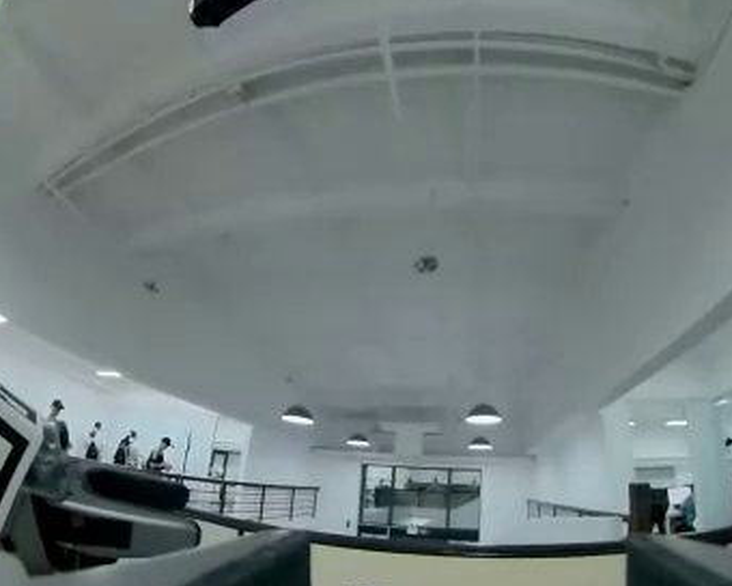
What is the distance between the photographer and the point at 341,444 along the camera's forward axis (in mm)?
6762

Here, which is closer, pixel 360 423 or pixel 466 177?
pixel 466 177

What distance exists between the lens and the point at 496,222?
2.838 meters

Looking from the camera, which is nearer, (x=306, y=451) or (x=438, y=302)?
(x=438, y=302)

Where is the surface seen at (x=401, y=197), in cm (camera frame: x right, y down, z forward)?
(28.4, -83.6, 288.8)

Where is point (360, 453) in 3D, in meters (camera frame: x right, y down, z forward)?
(-0.248, 3.420, 6.592)

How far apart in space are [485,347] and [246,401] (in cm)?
420.2

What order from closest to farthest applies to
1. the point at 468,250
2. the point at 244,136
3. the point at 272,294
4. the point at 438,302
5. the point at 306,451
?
the point at 244,136
the point at 468,250
the point at 438,302
the point at 272,294
the point at 306,451

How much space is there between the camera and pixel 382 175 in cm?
284.0

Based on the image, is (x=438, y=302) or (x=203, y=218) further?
(x=438, y=302)

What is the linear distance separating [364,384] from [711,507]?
5615 mm

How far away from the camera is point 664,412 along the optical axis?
2.755m

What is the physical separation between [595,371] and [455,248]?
1.897 metres

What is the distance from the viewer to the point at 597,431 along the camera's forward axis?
3.001 m

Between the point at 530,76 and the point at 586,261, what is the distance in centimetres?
191.5

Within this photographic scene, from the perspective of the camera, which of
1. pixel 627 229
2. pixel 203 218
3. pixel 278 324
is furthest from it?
pixel 278 324

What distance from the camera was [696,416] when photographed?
2448 millimetres

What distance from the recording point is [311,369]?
5618 millimetres

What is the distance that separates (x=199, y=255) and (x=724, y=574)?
4.464m

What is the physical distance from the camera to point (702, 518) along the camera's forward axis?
5.755 feet

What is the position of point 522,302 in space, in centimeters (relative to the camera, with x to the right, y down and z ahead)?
(181.0, 5.9, 355.7)

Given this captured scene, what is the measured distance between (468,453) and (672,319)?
5573mm

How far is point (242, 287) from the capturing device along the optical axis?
4.318 meters
